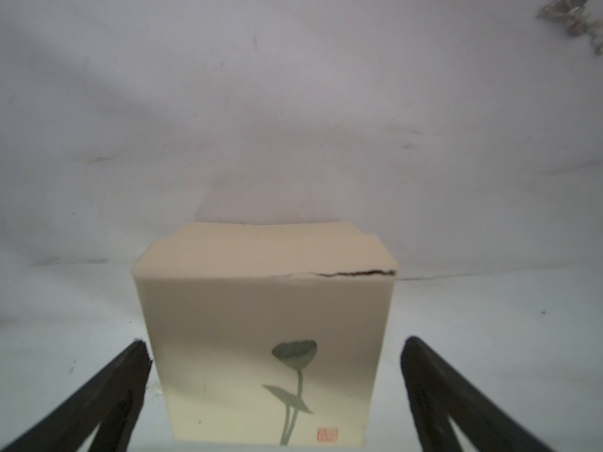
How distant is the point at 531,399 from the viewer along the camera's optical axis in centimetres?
17.0

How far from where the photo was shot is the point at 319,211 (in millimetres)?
135

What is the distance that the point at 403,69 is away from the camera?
12.8 cm

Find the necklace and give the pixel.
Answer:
[576,19]

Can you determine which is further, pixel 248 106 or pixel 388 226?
pixel 388 226

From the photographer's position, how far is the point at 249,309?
0.276 ft

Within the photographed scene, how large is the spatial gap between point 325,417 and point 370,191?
0.097 m

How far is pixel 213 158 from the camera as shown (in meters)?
0.124

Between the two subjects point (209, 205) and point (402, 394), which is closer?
point (209, 205)

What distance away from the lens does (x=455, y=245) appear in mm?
147

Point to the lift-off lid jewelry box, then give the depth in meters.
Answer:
(262, 313), 0.085 meters

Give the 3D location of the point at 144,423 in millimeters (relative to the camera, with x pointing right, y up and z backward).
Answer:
(-96, -113, -148)

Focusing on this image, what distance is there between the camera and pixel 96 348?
135mm

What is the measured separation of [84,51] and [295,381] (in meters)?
0.168

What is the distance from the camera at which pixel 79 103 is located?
0.111 m

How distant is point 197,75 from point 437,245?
149 millimetres

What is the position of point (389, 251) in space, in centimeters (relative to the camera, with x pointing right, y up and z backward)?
(4.7, -1.2, -14.4)

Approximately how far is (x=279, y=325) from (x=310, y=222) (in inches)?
2.38

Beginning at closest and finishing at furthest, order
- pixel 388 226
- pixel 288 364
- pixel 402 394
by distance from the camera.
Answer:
pixel 288 364, pixel 388 226, pixel 402 394
